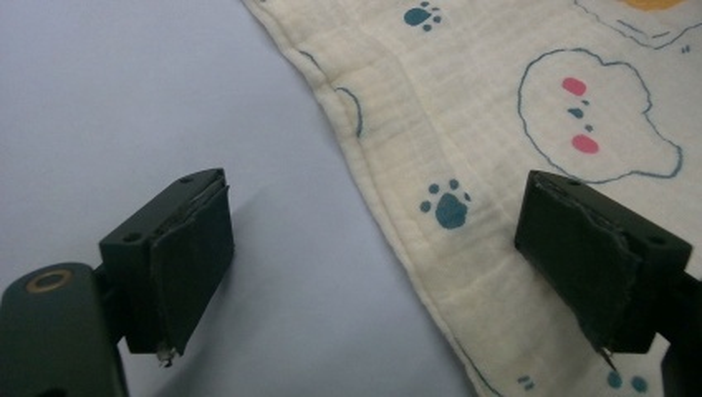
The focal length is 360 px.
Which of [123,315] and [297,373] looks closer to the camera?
[123,315]

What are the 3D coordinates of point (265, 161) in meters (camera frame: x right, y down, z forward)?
(-0.027, -0.012, 0.114)

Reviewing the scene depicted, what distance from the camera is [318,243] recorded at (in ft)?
0.336

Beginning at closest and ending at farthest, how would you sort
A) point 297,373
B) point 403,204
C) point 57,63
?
1. point 297,373
2. point 403,204
3. point 57,63

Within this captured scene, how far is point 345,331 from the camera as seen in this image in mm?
92

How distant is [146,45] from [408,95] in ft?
0.326

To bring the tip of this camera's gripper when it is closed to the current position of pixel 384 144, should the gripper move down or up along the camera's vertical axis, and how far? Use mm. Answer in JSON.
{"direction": "up", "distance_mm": 20}

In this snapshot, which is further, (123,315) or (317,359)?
(317,359)

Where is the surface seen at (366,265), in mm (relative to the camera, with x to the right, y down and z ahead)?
(4, 19, 100)

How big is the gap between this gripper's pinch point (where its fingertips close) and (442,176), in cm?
2.1

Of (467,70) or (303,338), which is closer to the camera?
(303,338)

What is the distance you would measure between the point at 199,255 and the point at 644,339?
86 millimetres

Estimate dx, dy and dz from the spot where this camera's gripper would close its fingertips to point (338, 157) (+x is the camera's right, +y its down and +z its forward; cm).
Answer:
(-1.4, -1.5, 0.3)

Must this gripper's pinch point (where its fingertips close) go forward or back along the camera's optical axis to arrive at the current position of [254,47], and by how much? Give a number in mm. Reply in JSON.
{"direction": "forward", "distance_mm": 23}

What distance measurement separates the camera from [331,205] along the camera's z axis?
10.8 centimetres

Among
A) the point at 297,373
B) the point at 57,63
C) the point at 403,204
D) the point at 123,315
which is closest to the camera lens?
the point at 123,315

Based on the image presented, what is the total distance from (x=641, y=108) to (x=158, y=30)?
0.594 feet

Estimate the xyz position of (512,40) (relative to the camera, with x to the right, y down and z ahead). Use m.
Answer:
(0.062, -0.061, 0.138)

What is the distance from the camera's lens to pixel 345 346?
0.298 feet

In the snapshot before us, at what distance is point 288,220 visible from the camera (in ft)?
0.345

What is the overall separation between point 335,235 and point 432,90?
6.4 cm

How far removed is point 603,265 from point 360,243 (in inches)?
2.26

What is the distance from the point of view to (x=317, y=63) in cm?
13.2

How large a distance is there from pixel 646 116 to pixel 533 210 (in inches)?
3.09

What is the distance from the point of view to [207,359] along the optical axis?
8.9 centimetres

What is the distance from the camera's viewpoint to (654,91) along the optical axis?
130 millimetres

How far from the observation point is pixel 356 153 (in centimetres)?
11.6
